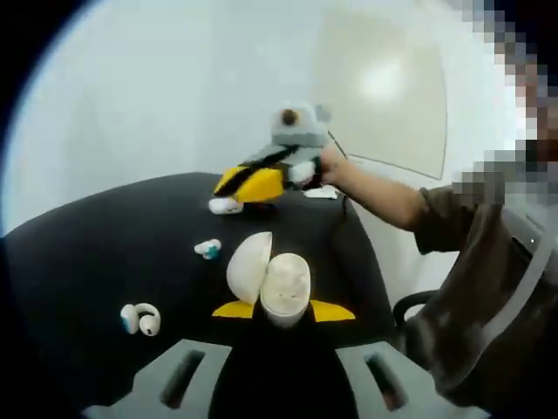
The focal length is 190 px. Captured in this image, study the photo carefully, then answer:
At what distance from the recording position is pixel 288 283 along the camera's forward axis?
0.103 m

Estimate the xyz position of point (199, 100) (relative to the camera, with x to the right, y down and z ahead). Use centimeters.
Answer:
(-37.2, -49.6, 64.0)

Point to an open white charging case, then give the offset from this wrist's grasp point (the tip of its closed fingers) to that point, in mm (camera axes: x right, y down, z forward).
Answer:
(275, 281), offset (-2, -11, -22)

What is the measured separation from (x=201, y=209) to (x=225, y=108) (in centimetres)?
56.4

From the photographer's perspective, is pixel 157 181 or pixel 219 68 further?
pixel 219 68

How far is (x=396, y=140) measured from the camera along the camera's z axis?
0.553 m

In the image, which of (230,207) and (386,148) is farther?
(386,148)

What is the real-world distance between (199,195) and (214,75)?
2.059 feet

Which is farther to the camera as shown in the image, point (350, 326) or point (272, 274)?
point (272, 274)

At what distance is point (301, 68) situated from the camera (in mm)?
545

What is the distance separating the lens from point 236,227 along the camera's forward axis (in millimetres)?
256

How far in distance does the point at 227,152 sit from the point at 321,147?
584 mm

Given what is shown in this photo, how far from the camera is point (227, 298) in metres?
0.127

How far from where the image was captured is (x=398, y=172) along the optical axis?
0.588 metres

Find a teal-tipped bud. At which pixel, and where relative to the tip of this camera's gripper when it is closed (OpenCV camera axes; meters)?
[210, 250], offset (-0.069, -0.014, 0.045)

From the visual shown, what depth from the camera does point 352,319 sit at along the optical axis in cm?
7.6

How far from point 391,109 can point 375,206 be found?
0.484 meters

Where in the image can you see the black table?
(78, 253)

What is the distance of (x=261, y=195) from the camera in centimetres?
18.9

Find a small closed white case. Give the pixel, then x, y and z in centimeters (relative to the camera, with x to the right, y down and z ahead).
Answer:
[223,207], at (-9.7, -1.0, 28.7)

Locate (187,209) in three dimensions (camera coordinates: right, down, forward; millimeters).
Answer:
(-172, -8, 300)
